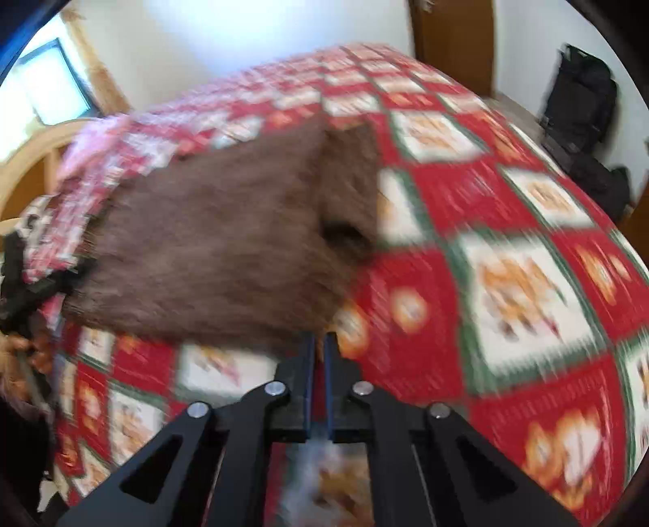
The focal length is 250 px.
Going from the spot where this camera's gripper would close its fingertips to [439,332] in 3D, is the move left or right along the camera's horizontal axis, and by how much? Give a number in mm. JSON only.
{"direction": "right", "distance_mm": 58}

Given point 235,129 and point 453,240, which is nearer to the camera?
point 453,240

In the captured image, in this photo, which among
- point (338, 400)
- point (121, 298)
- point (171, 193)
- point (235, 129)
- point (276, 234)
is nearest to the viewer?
point (338, 400)

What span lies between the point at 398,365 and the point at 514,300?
7.5 cm

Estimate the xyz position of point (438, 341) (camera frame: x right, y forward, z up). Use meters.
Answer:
(0.057, 0.106, -0.031)

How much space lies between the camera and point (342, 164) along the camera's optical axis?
0.199 meters

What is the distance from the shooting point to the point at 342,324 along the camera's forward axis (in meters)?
0.129

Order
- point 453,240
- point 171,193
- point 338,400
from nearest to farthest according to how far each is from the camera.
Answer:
point 338,400
point 453,240
point 171,193

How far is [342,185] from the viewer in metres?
0.183

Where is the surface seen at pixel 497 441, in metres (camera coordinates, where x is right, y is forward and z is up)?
(0.081, 0.071, -0.074)

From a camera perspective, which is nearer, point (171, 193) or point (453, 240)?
point (453, 240)

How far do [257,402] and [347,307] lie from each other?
77 millimetres

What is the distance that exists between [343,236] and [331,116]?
0.792 feet

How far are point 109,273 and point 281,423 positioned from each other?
298 mm

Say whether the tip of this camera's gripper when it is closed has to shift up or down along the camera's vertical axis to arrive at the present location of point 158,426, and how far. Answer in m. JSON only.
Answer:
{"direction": "down", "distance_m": 0.067}

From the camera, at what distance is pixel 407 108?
0.905ft

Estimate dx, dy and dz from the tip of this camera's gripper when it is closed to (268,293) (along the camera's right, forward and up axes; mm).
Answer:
(-30, 17, 27)

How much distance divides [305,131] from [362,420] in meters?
0.273

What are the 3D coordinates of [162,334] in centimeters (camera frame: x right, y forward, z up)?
(-12.0, 16.3, -4.4)

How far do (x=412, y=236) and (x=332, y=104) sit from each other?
30.2 centimetres

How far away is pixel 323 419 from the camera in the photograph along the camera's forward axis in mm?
109

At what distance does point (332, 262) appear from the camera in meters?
0.146

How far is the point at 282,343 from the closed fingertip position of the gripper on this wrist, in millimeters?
21

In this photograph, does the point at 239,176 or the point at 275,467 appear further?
the point at 239,176

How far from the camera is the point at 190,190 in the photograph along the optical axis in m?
0.251

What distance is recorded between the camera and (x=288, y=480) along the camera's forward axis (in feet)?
0.311

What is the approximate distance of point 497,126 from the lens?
8.53 inches
